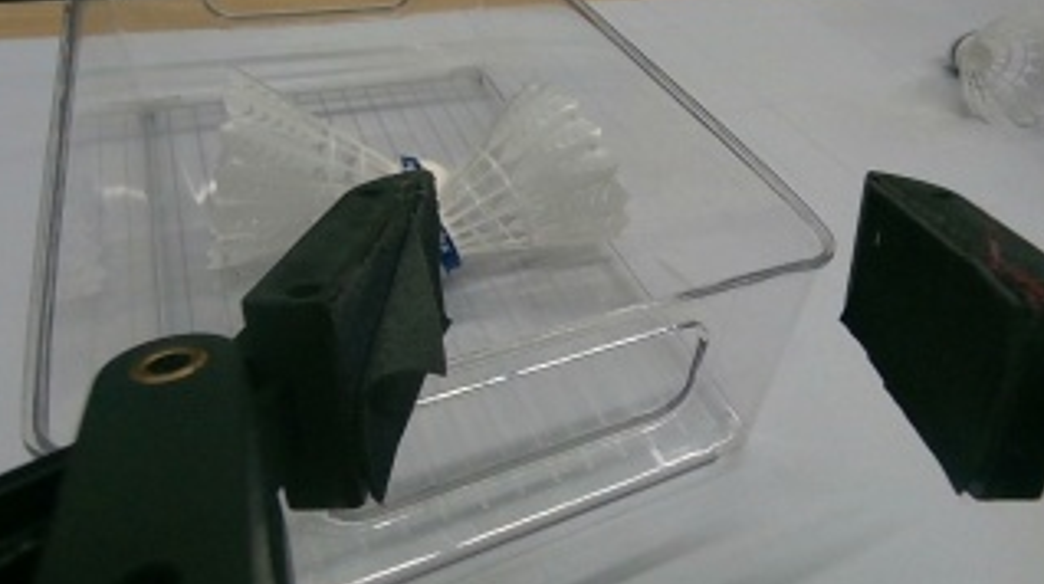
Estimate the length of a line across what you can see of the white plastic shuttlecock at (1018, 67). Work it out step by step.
Actual size ≈ 6.0 cm
Opposite edges: (995, 20), (1042, 113)
Size in pixels = √((1042 - 995)² + (113 - 20)²) = 104 px
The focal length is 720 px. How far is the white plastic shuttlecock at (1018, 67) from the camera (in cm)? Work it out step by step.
Depth = focal length · actual size / size in pixels = 720 · 6.0 / 104 = 41.5 cm
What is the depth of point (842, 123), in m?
0.38
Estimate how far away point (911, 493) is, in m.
0.21
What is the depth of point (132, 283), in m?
0.23
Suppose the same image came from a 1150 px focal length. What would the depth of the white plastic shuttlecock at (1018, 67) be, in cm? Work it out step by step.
Depth = focal length · actual size / size in pixels = 1150 · 6.0 / 104 = 66.3 cm
